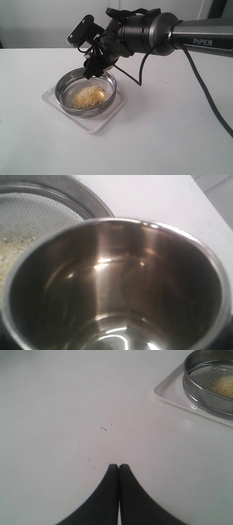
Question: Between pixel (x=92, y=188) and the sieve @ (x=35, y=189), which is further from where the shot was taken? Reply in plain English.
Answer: I'd go with pixel (x=92, y=188).

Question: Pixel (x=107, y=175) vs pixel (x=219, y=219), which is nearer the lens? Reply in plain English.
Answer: Pixel (x=107, y=175) is closer.

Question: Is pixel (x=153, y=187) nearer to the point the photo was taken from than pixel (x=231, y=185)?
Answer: yep

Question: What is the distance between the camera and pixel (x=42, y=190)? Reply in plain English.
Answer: That's 10.6in.

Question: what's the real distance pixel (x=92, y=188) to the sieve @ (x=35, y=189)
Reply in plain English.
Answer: Close to 3.5in.

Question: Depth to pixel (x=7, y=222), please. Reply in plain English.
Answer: The depth is 10.3in.

